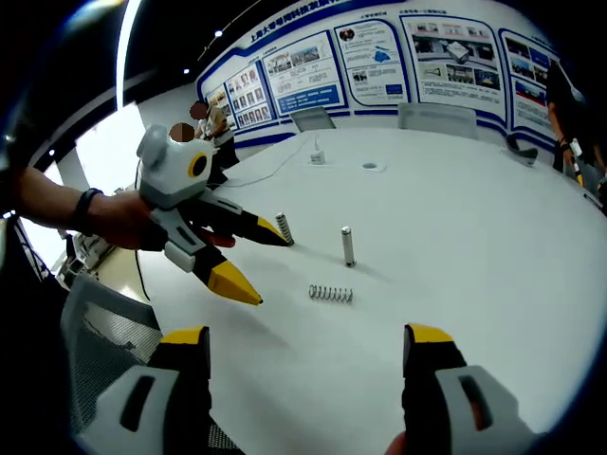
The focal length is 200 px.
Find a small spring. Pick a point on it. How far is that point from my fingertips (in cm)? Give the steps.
Where the fingertips would meet: pixel (313, 325), depth ≈ 12.5 cm
Small spring: pixel (323, 293), depth ≈ 23.3 cm
Ahead = object depth - fingertip depth = 23.3 - 12.5 = 10.8 cm
Right of the fingertips ≈ 1.6 cm
Down from the fingertips ≈ 0.9 cm
Distance = √(ahead² + right² + down²) = √(10.8² + 1.6² + 0.9²) = 11.0 cm
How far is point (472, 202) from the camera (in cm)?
29.5
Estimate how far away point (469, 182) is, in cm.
35.1
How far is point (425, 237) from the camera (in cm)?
26.5
